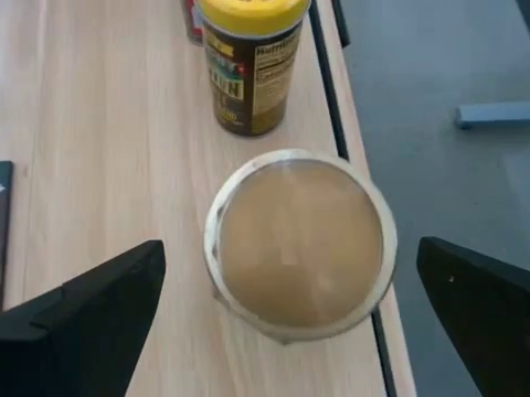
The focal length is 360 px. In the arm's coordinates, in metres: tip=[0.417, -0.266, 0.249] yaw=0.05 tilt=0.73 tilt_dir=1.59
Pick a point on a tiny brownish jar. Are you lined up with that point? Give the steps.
Tiny brownish jar: at (252, 32)
Spot straight below the gripper: (291, 259)
Gap right in the image ≈ -0.013 m
Gap up in the image ≈ 0.097 m
Image right, in the arm's axes = (cos(yaw), sin(yaw)) = (cos(0.05), sin(0.05)) = (0.999, 0.050)
Image up, in the arm's axes = (-sin(yaw), cos(yaw)) = (-0.050, 0.999)
Move = gap right × image right + gap up × image up = -0.013 × (0.999, 0.050) + 0.097 × (-0.050, 0.999) = (-0.018, 0.096) m
Target = tip + move = (0.417, -0.266) + (-0.018, 0.096) = (0.399, -0.170) m
Distance to move = √((-0.018)² + 0.096²) = 0.098 m
Lined up (within 0.02 m)? 0.098 ≥ 0.02, so no
